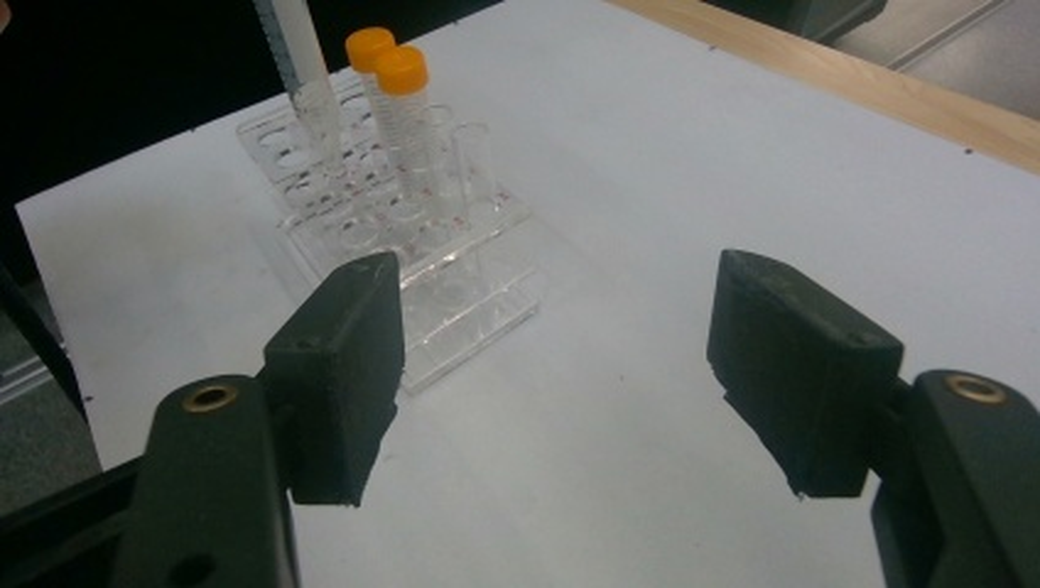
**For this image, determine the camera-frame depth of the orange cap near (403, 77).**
About 8.4 inches

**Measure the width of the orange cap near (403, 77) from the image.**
About 0.8 inches

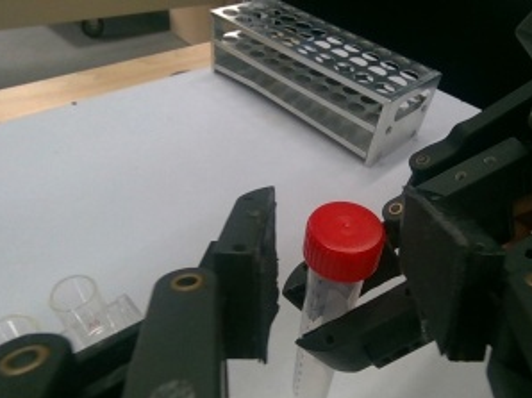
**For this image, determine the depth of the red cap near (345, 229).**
About 4.2 inches

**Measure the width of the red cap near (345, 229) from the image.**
About 0.8 inches

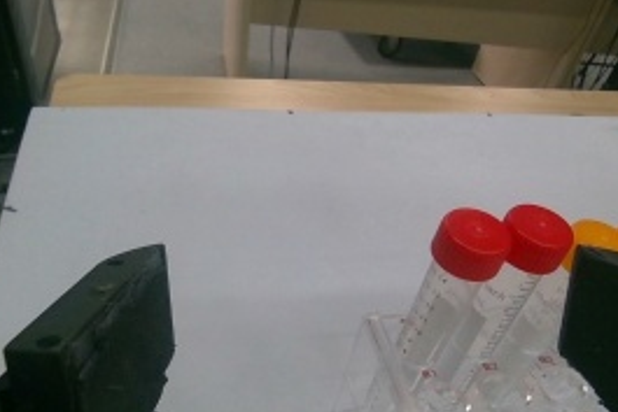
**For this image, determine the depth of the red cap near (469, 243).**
About 5.6 inches

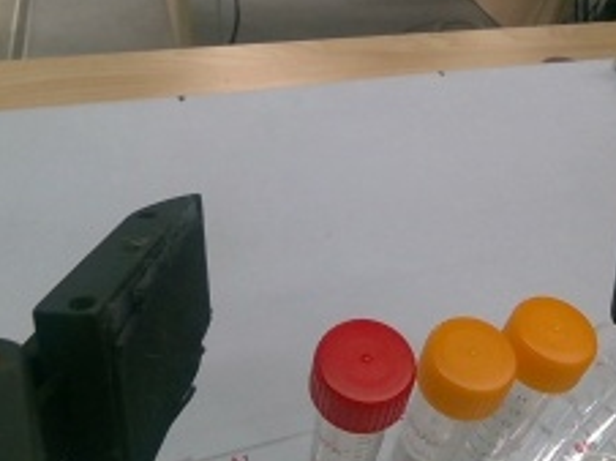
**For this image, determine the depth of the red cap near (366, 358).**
About 4.7 inches

